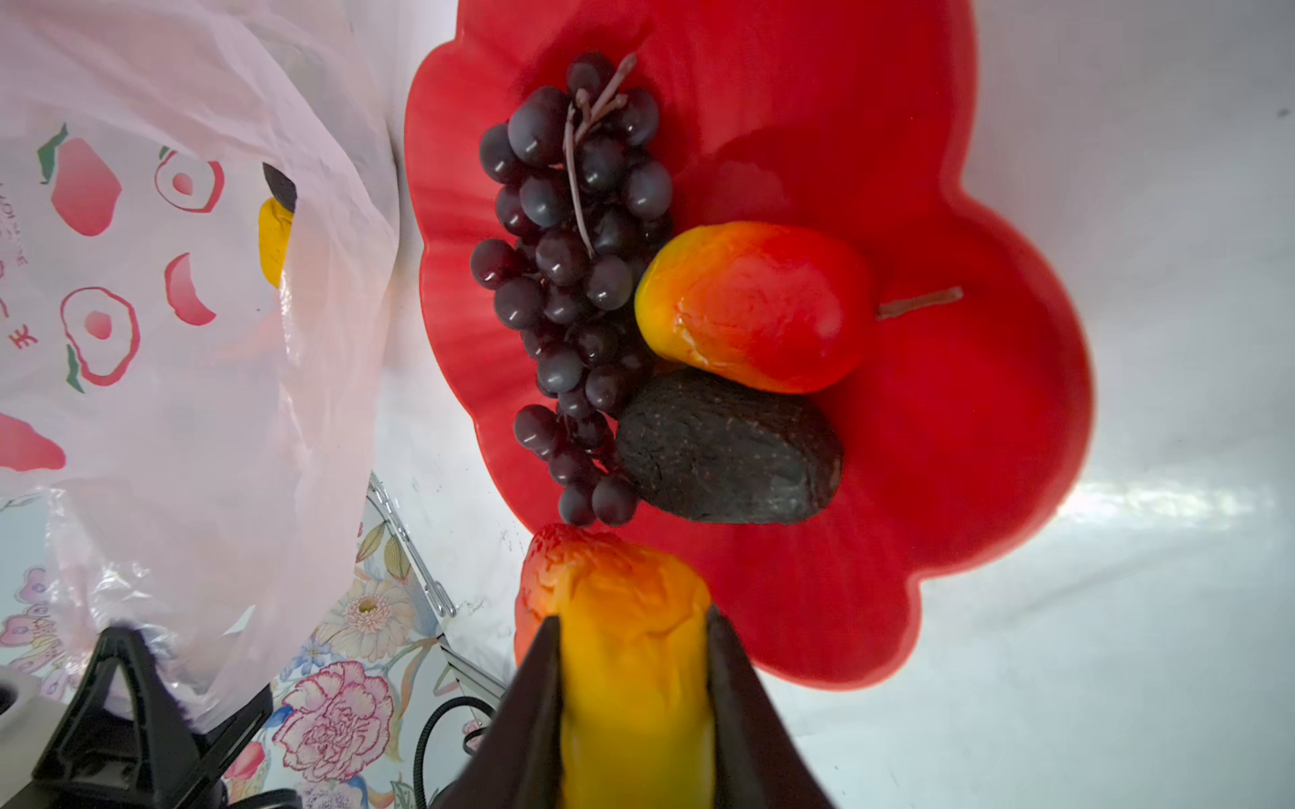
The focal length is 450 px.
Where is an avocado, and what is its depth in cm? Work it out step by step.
Location: (730, 453)
Opposite edges: (618, 425), (839, 482)
Apparent size = √((839 - 618)² + (482 - 425)²) = 228 px
Actual size ≈ 7.9 cm
Distance from the camera = focal length × actual size / apparent size = 450 × 7.9 / 228 = 15.6 cm
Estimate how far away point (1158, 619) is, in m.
0.126
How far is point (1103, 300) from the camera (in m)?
0.111
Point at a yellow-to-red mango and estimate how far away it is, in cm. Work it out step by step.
Location: (753, 301)
Opposite edges: (637, 291), (875, 320)
Apparent size = √((875 - 637)² + (320 - 291)²) = 240 px
Actual size ≈ 7.1 cm
Distance from the camera = focal length × actual size / apparent size = 450 × 7.1 / 240 = 13.3 cm
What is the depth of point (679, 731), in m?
0.073
